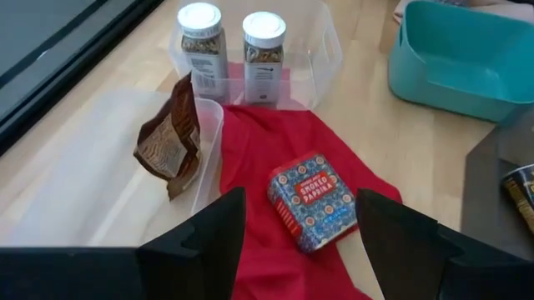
**Which way would a fan aimed from the brown packet at column 168, row 153 at the white tag at column 262, row 73 push the air, right or left as seen by the camera?**
right

**Suppose someone pokes the brown packet at column 168, row 153 so it slides right in the picture; does it go away from the centre or toward the centre of the frame?**
toward the centre

